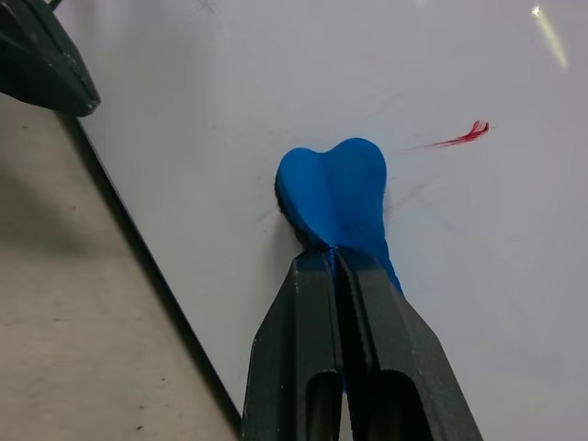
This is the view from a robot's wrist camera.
**If you measured from the camera, would the surface at (90, 248) or the drawings near (464, 138) be closer?**
drawings near (464, 138)

**depth of the surface at (362, 65)
(Unit: m)**
0.125

**Is it more than 0.082 m from the camera to the surface at (41, 209)? Reply YES or NO.**
YES

